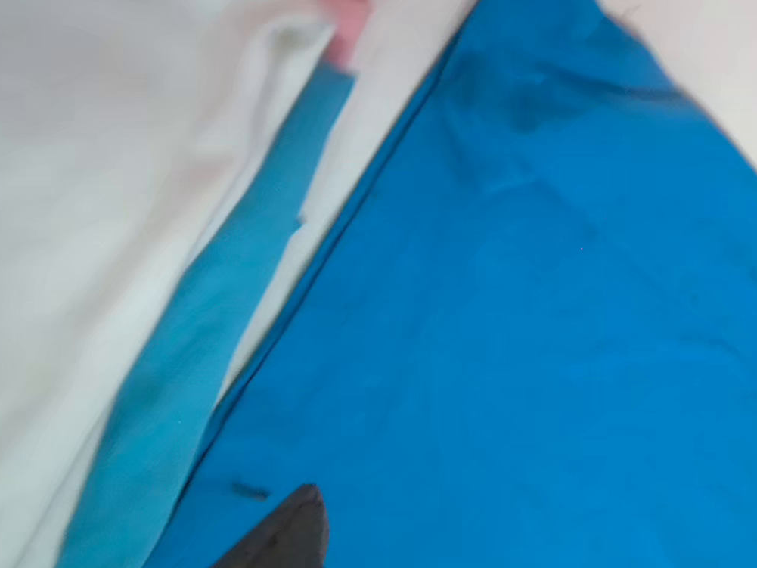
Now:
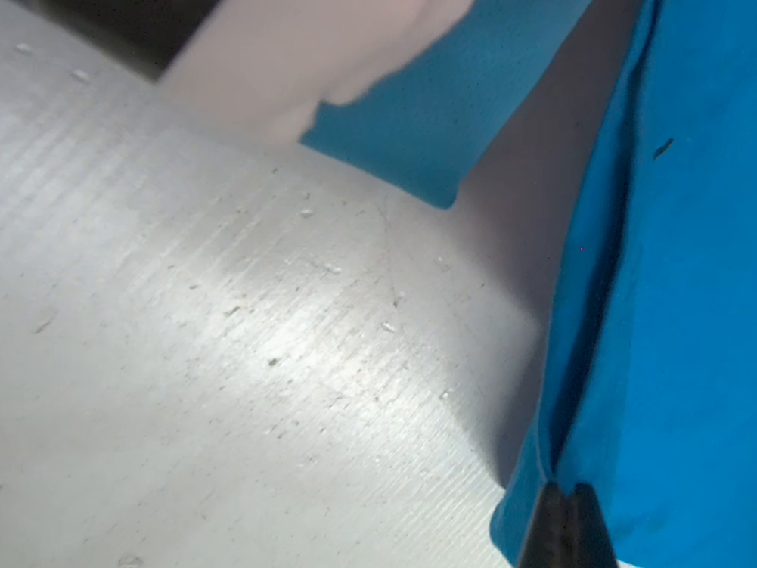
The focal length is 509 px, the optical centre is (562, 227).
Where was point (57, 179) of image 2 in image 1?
out of view
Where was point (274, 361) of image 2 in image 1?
out of view
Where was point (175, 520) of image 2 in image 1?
out of view
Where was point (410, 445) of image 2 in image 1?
out of view
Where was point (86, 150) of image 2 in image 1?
out of view
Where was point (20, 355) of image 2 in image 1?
out of view
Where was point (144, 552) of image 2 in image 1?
out of view
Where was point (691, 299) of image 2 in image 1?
[401, 563]
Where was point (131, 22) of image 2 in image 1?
out of view
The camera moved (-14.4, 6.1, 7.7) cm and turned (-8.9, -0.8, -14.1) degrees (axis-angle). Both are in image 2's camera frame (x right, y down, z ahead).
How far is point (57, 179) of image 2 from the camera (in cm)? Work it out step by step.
Match in image 1: out of view, so can't triangulate
Depth ≈ 9.9 cm
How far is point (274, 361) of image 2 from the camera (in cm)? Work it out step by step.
Match in image 1: out of view, so can't triangulate
Depth ≈ 12.9 cm
